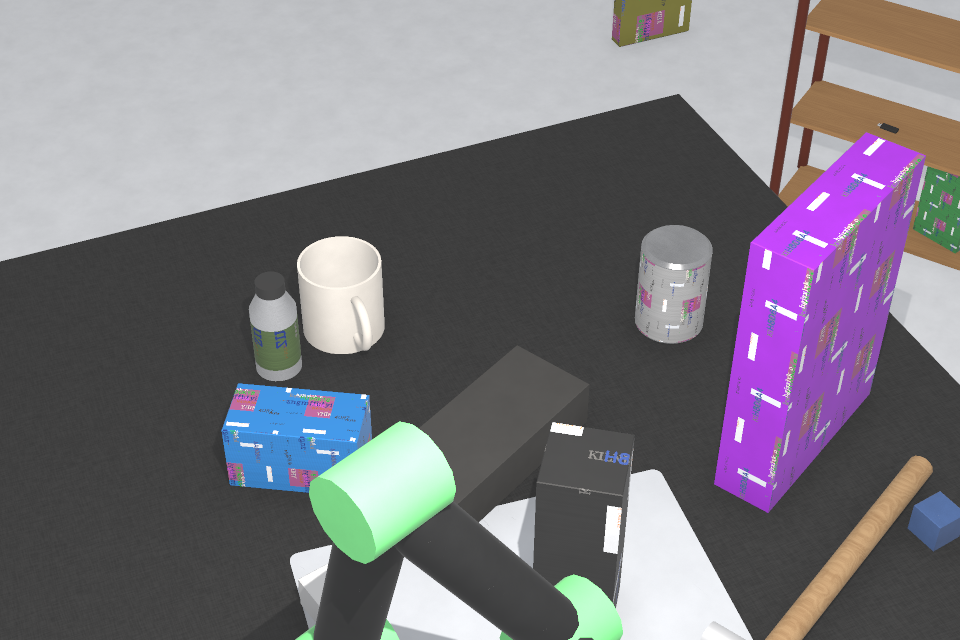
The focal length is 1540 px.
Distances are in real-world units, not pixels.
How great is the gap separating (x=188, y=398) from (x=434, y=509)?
2.203 ft

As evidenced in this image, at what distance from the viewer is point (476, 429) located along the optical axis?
1.48 meters

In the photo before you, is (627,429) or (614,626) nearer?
(614,626)

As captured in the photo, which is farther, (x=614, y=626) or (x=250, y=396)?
(x=250, y=396)

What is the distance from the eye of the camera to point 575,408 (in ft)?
4.99

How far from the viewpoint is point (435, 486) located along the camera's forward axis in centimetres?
96.2

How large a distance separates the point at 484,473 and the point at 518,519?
64mm

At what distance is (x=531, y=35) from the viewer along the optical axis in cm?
343.5

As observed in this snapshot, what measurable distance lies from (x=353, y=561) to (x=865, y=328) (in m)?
0.67

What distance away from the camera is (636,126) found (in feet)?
6.43

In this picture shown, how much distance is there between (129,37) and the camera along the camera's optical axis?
11.235ft

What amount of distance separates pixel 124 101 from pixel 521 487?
200.7cm

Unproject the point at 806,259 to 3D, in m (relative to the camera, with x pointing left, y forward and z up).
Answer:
(-0.272, 1.279, 0.050)

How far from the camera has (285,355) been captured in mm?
1584

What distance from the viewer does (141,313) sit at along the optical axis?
1.68 m

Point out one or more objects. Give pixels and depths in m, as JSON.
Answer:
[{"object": "box", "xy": [291, 434], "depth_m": 1.438}, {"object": "mug", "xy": [342, 308], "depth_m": 1.593}]

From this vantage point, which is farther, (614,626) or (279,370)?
(279,370)

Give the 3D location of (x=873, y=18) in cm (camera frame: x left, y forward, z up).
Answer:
(-69.4, 270.9, 53.1)
